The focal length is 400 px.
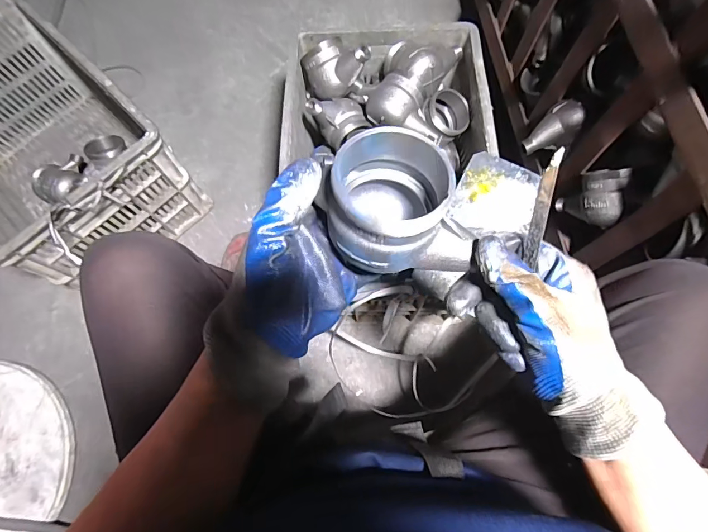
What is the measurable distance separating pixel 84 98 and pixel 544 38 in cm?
96.4

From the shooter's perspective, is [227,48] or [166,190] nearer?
[166,190]

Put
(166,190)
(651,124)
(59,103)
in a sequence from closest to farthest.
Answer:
(651,124), (166,190), (59,103)

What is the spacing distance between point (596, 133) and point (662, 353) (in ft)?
1.110

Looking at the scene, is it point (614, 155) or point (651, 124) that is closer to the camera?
point (651, 124)

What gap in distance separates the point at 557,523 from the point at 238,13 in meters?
1.190

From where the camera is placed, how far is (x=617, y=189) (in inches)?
21.67

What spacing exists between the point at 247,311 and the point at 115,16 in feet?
3.724

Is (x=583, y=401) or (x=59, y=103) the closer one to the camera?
(x=583, y=401)

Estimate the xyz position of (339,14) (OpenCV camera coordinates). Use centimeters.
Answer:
(-3.6, -63.6, 102.2)

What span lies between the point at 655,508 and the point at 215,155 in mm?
920

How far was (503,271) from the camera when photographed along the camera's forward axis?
258 mm

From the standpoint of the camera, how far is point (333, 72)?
652mm

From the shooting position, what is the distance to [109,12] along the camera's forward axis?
1017mm

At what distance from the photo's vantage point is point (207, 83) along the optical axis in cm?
96.0

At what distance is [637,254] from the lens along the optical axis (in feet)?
1.729

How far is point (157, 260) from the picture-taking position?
385 millimetres

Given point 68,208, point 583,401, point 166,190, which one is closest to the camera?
point 583,401

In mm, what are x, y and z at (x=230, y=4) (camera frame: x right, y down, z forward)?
(-314, -667, 1029)

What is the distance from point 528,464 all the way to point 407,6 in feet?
3.428

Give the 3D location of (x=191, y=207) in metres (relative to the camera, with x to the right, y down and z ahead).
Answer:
(-0.333, -0.120, 0.828)

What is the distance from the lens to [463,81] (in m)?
0.727

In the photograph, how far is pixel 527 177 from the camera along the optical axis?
590 millimetres
